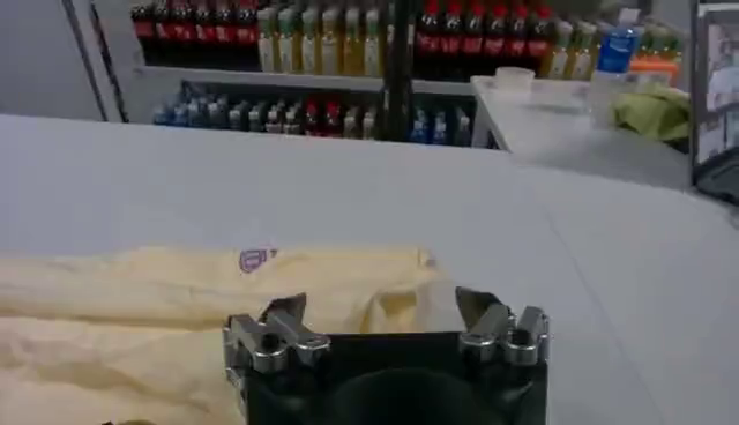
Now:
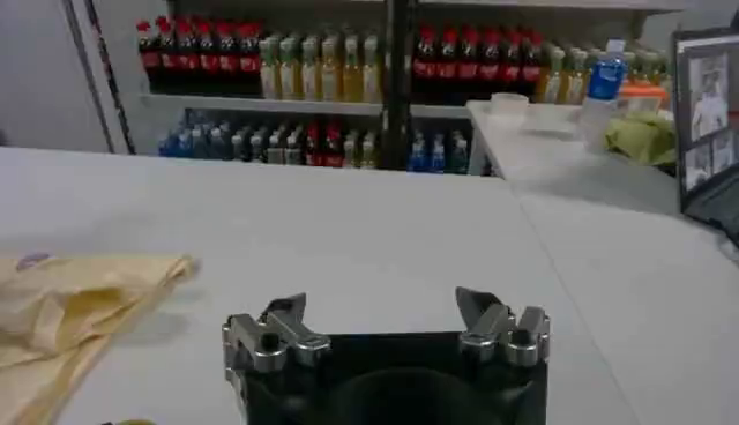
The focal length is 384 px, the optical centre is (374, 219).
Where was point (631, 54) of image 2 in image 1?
[641, 29]
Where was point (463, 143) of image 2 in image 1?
[466, 121]
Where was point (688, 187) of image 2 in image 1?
[700, 160]
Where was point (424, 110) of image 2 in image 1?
[426, 86]
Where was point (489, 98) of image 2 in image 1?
[493, 73]
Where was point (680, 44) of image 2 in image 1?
[700, 7]
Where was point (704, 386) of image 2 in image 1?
[717, 357]
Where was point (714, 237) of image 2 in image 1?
[725, 211]
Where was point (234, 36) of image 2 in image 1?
[232, 5]
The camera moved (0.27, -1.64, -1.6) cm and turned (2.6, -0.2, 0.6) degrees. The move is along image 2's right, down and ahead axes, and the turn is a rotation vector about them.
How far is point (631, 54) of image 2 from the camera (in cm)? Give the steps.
Match in image 1: (641, 29)
Lens distortion: small
Corrected for the turn = (641, 29) rotated by (-2.6, 0.2, -0.6) degrees = (635, 47)
Parallax in y = 47 - 54 = -7 px, too small to triangulate
Estimated depth ≈ 124.0 cm
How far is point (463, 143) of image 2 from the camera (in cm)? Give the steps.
Match in image 1: (466, 121)
Lens distortion: small
Corrected for the turn = (466, 121) rotated by (-2.6, 0.2, -0.6) degrees = (466, 138)
Parallax in y = 138 - 143 = -5 px, too small to triangulate
Estimated depth ≈ 138.8 cm
